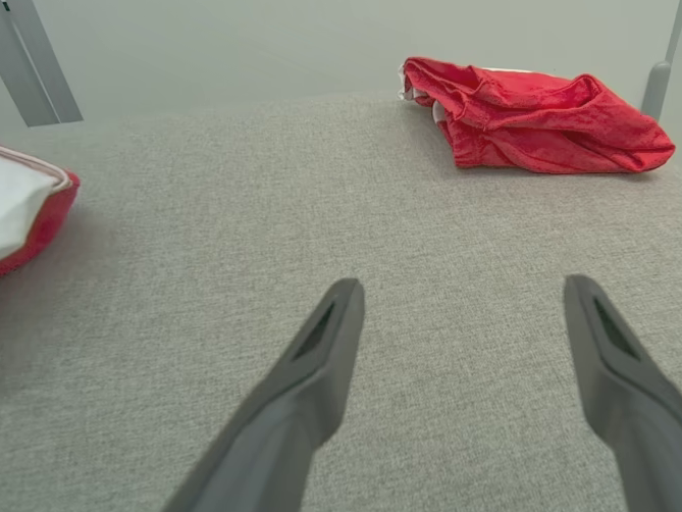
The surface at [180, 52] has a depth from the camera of 0.740 meters.
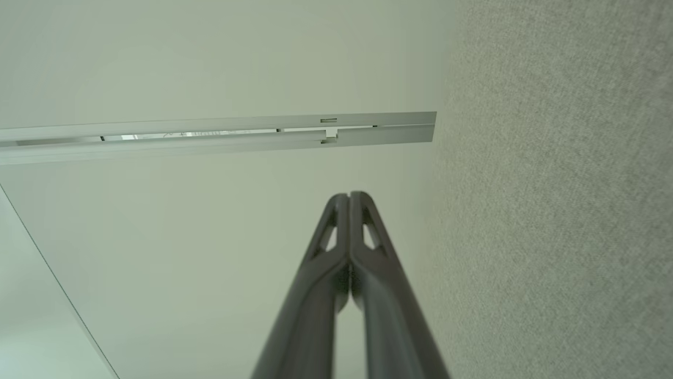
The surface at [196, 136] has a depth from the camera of 0.756 meters.
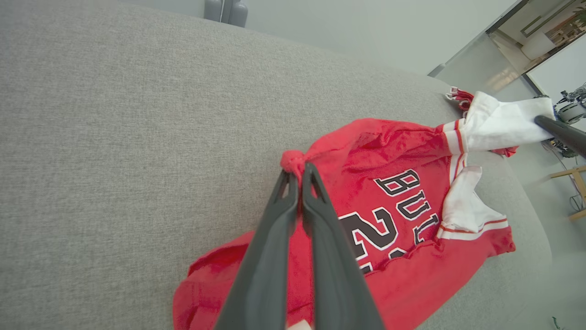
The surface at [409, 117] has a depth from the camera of 0.372 meters.
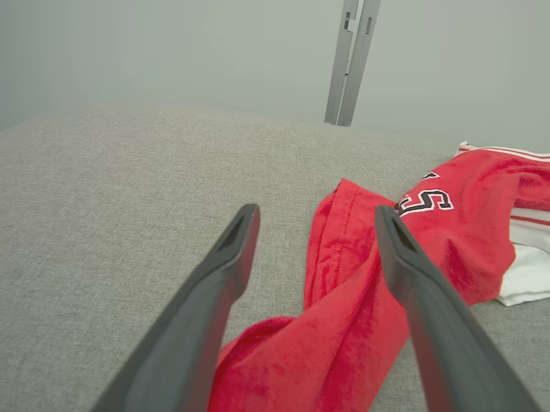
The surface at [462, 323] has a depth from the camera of 0.060 meters.
